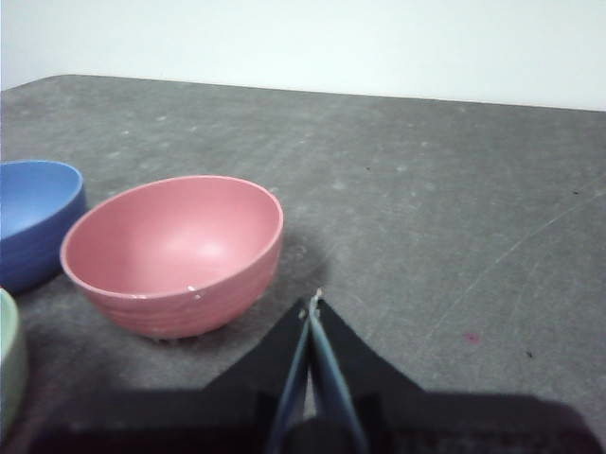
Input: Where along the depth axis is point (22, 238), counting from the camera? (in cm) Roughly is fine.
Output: 31 cm
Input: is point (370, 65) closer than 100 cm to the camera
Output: Yes
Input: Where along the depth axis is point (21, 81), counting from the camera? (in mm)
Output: 1006 mm
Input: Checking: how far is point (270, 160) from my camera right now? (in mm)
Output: 559 mm
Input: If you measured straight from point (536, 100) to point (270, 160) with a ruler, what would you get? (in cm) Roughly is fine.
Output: 46 cm
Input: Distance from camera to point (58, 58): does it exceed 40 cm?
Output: Yes
